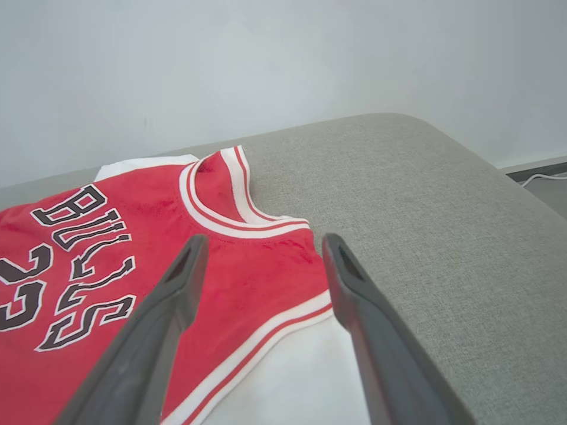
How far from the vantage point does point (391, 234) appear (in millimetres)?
235

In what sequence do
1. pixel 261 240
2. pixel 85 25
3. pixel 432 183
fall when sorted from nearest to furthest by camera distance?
pixel 261 240 → pixel 432 183 → pixel 85 25

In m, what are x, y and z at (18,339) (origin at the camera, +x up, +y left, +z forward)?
(-0.086, 0.178, 0.182)

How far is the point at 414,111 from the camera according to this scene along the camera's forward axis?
0.58 metres

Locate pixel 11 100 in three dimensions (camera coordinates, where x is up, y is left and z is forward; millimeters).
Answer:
(189, 456, 452)

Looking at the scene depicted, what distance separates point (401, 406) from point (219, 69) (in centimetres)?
52.6

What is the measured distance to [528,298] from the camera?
0.19m

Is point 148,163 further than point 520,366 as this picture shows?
Yes

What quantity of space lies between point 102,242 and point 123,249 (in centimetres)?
2.3

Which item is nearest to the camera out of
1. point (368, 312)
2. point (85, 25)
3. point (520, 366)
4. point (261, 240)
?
point (368, 312)

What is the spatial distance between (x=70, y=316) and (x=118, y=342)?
17.6 centimetres

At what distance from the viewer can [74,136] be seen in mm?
505

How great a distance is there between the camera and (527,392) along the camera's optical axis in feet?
0.49

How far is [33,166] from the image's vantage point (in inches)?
20.65

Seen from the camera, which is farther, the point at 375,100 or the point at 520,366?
the point at 375,100

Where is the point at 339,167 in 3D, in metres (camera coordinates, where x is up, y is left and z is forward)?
(0.048, -0.059, 0.312)

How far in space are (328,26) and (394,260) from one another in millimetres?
422

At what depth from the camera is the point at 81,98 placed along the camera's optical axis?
472 mm

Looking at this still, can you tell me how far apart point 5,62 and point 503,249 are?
68.9cm

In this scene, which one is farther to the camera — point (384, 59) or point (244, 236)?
point (384, 59)

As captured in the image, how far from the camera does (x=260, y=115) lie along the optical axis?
0.54 m

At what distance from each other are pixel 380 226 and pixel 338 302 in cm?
16.9

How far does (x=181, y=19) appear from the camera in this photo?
1.411 feet
